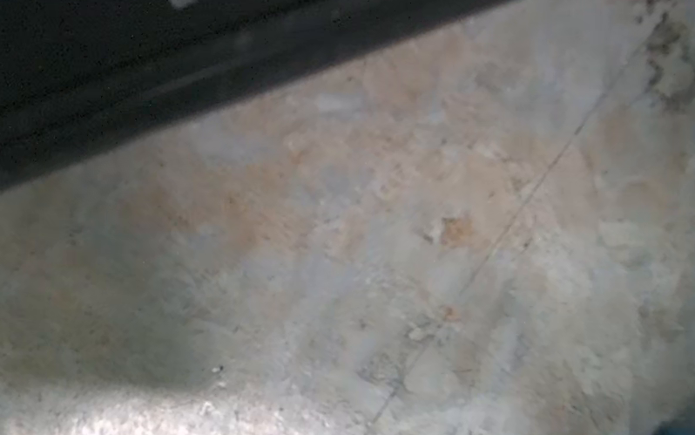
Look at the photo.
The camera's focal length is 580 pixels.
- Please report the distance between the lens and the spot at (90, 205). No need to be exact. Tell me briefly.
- I'd estimate 11cm.
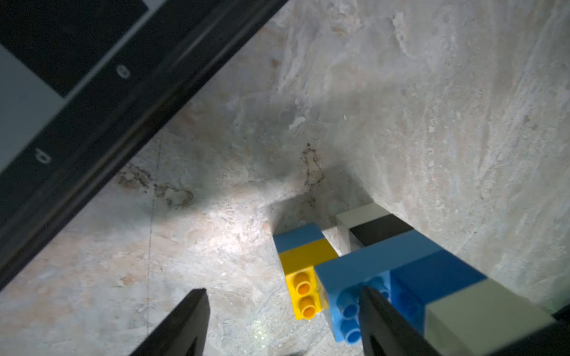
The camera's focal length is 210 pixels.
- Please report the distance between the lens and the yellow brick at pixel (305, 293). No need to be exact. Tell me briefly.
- I'd estimate 11cm.
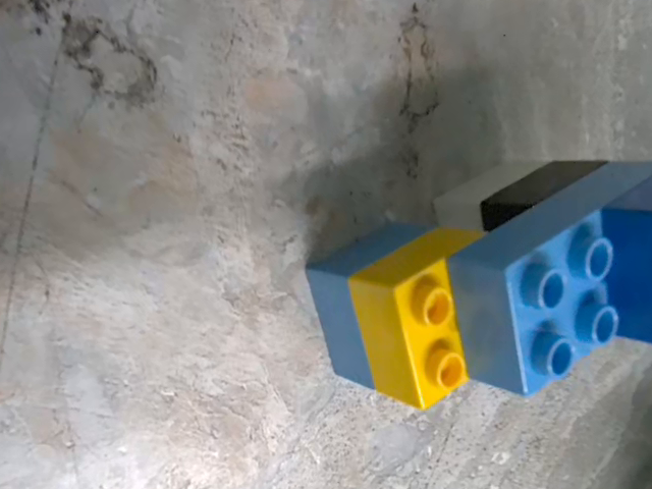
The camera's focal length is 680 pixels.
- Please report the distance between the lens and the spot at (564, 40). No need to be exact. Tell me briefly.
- I'd estimate 24cm.
